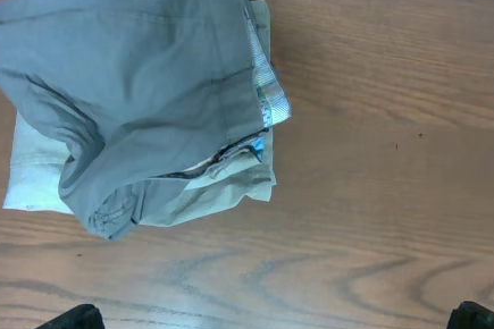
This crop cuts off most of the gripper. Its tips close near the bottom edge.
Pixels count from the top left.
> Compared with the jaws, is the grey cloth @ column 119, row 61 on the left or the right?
From what I can see, left.
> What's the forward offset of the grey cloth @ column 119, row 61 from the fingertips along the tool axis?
33.5cm or so.
